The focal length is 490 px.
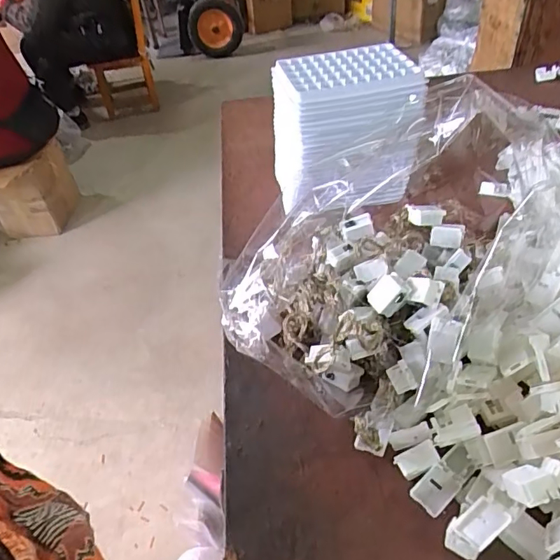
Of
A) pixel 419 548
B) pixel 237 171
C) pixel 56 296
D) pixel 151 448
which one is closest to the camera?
pixel 419 548

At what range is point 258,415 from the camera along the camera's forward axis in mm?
350

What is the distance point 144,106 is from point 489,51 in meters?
1.730

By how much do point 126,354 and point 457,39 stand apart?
4.798 ft

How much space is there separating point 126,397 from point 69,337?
1.058ft

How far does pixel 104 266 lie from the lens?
166.1 centimetres

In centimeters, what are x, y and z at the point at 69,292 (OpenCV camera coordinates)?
(-66.0, 3.9, 153.9)

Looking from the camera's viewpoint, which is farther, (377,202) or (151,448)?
(151,448)

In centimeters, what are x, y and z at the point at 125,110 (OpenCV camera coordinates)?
(-78.8, -86.2, 249.9)

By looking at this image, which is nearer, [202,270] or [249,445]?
[249,445]

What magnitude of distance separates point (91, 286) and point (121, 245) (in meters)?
0.235

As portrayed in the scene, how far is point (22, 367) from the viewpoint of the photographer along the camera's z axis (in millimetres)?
1353

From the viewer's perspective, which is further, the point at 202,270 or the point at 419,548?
the point at 202,270

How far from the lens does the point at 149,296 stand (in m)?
1.540

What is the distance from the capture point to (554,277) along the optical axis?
0.376 m

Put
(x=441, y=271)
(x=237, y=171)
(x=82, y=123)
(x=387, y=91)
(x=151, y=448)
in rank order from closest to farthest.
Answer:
(x=441, y=271), (x=387, y=91), (x=237, y=171), (x=151, y=448), (x=82, y=123)

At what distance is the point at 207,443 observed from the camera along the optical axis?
0.798 metres

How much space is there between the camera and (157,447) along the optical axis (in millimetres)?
1103

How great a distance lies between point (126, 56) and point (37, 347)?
1.452 meters

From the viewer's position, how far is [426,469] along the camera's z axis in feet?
0.995

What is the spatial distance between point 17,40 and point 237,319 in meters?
2.410

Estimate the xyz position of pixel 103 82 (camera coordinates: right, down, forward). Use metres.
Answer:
(-0.894, -1.001, 2.490)

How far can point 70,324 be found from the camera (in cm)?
143.8
